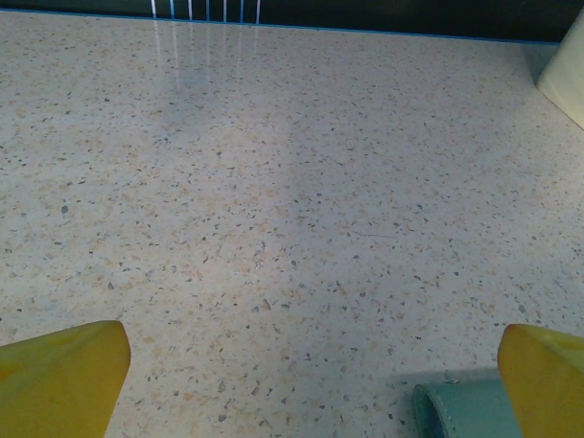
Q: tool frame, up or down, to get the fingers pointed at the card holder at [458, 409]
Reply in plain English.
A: To aim directly at the card holder at [458, 409], the end effector must shift, in its own frame, down.
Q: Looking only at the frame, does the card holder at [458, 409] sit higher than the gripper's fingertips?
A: No.
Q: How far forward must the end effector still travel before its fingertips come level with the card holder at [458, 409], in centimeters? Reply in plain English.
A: Along where the gripper points, the separation between its tips and the card holder at [458, 409] is 2.5 centimeters.
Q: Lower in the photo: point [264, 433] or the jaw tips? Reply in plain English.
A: In the photo, point [264, 433] appears lower than the jaw tips.
